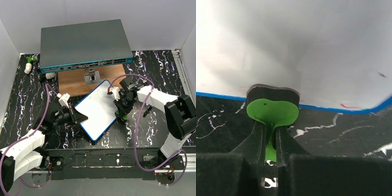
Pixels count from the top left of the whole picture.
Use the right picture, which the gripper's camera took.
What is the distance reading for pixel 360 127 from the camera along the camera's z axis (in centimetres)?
16.1

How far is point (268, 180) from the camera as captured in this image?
0.711 feet

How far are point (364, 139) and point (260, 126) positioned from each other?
0.329 ft

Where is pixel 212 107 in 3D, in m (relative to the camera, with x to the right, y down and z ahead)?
(-0.086, 0.011, 0.179)

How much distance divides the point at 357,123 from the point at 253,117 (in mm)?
92

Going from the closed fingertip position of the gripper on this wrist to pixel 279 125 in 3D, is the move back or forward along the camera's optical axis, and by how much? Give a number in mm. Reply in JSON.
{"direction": "back", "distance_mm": 26}

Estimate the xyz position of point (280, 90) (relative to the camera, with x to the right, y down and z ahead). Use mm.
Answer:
(-10, -5, 119)

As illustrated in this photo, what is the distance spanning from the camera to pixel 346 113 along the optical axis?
156mm

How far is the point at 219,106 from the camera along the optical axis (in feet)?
0.578

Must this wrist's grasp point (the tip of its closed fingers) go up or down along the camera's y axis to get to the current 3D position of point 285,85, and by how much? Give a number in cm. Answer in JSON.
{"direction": "up", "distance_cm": 2.8}

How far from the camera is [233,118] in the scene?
0.592 ft

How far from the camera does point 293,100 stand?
0.381 ft

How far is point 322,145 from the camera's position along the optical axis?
0.178 metres

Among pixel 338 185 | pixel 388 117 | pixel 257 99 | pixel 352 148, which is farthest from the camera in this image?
pixel 352 148

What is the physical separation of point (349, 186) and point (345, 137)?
0.469ft

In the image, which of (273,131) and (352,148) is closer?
(273,131)

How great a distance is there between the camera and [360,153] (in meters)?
0.174

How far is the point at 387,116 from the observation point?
0.152 meters

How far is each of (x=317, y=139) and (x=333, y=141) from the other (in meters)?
0.015

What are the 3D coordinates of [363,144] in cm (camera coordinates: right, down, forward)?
(6.3, 4.2, 16.9)

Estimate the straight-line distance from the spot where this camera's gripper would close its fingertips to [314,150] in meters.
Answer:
0.066

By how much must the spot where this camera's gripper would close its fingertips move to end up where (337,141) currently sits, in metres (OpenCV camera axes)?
(0.065, 0.022, 0.025)

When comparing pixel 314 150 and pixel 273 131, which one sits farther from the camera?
pixel 314 150

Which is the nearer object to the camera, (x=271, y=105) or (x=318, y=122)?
(x=271, y=105)

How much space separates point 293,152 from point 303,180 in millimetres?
50

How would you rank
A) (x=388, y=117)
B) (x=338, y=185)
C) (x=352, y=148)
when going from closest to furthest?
(x=338, y=185) → (x=388, y=117) → (x=352, y=148)

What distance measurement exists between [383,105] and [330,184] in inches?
5.19
